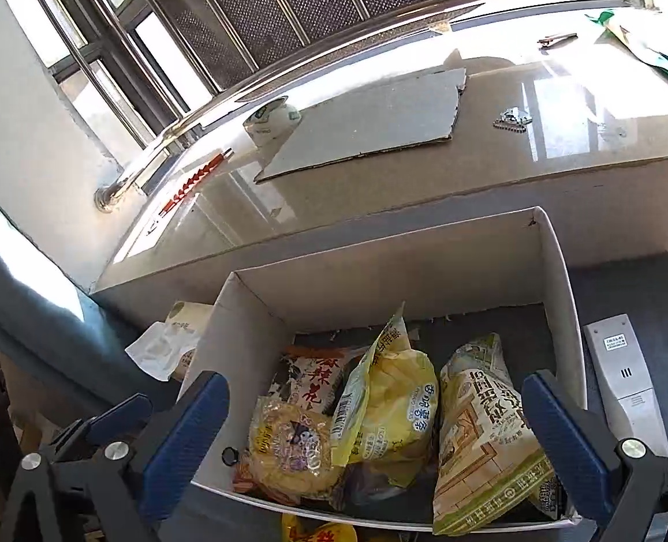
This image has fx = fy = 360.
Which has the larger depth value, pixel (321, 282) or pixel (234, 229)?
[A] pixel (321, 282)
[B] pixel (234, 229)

[B] pixel (234, 229)

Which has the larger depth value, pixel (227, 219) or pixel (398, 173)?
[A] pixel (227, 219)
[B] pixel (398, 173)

[A] pixel (227, 219)

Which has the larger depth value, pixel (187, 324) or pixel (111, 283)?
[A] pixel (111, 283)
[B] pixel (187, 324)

[A] pixel (111, 283)

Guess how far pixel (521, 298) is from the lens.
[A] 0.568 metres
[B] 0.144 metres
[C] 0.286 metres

[C] 0.286 metres

